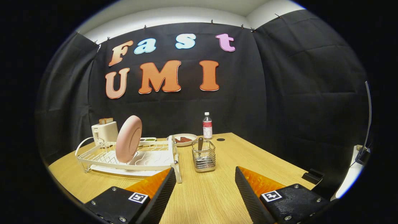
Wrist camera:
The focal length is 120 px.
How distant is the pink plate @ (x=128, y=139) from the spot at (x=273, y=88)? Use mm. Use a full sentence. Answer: The estimated distance from the pink plate @ (x=128, y=139) to the spot at (x=273, y=88) is 1042mm.
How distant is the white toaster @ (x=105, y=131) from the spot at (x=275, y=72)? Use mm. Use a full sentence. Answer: The estimated distance from the white toaster @ (x=105, y=131) to the spot at (x=275, y=72) is 1337mm.
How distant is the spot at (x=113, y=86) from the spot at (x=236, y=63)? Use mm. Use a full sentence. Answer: The estimated distance from the spot at (x=113, y=86) to the spot at (x=236, y=63) is 1102mm.
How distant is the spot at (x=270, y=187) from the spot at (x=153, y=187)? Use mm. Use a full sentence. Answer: The estimated distance from the spot at (x=270, y=187) to the spot at (x=153, y=187) is 113mm.
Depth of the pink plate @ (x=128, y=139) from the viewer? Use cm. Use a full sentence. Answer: In camera coordinates, the pink plate @ (x=128, y=139) has a depth of 30.3cm.
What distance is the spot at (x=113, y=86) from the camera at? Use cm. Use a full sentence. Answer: From where the picture was taken, the spot at (x=113, y=86) is about 82.0cm away.
